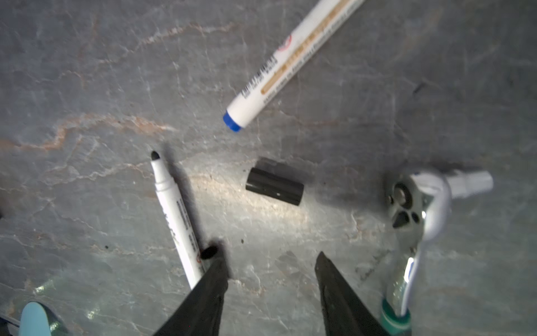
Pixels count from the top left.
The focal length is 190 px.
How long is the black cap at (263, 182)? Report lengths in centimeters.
3.4 centimeters.

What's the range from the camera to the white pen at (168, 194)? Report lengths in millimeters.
Somewhere near 127 millimeters.

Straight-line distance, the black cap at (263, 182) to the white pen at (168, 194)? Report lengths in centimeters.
Best guess: 6.6 centimeters.

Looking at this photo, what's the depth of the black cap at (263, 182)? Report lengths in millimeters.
Maybe 115 millimeters.

